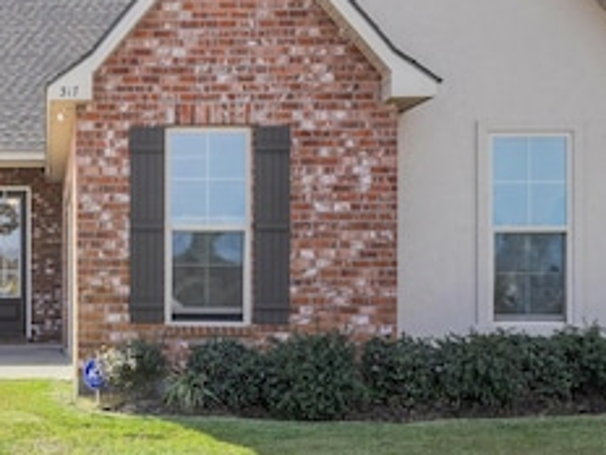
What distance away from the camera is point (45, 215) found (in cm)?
2142

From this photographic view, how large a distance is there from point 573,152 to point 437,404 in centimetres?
335

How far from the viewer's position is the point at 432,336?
548 inches

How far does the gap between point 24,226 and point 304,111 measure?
995 cm

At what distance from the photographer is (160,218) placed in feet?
41.2

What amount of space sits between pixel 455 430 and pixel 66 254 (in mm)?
10229

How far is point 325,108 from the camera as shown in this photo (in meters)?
12.8

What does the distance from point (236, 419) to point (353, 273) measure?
6.63 feet

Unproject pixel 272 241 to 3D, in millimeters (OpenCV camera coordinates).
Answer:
(-301, 139, 12666)

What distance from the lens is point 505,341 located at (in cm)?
1286

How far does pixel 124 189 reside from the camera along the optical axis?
12.5 metres

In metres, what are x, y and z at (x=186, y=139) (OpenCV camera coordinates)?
(-1.16, -0.87, 12.76)

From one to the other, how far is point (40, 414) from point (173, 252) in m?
2.12

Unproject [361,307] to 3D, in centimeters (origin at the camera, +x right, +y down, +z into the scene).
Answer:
(55, 77, 1279)

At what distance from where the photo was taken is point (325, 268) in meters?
12.7

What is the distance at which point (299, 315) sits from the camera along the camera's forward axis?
12702 mm

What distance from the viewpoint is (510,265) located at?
14.1m

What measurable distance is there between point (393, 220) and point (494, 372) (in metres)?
1.72
